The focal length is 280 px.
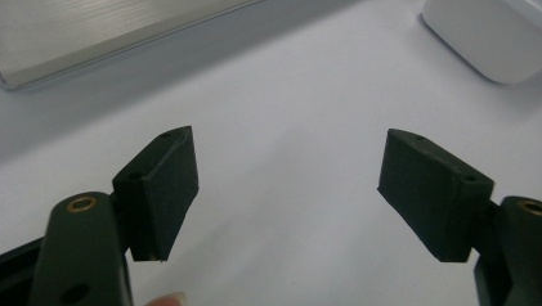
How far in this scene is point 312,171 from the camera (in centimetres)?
18.0

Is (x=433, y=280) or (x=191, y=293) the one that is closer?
(x=191, y=293)

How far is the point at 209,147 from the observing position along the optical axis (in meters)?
0.174

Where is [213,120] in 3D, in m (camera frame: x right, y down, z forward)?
(-0.038, -0.022, 0.185)

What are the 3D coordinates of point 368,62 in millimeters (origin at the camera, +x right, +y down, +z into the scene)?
(86, -80, 244)

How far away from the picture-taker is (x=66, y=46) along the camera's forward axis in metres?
0.176

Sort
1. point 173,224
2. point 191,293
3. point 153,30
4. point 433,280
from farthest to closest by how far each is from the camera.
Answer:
point 153,30 → point 433,280 → point 191,293 → point 173,224

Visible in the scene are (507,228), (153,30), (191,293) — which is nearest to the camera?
(507,228)

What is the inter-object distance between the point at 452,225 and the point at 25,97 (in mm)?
226

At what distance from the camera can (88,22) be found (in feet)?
0.622

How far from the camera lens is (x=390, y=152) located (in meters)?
0.102

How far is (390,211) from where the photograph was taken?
176 mm

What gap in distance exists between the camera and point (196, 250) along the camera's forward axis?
0.143 meters

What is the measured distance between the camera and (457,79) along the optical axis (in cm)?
25.5

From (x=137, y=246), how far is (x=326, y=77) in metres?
0.190

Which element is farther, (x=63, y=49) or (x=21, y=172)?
(x=63, y=49)

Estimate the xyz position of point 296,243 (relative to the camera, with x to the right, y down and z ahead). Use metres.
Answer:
(0.014, 0.050, 0.155)

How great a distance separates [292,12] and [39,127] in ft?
0.715

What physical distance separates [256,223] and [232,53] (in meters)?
0.135

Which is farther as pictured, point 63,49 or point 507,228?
point 63,49

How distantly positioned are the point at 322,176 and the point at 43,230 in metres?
0.153

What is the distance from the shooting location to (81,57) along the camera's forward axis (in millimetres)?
179

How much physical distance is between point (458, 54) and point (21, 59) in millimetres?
354
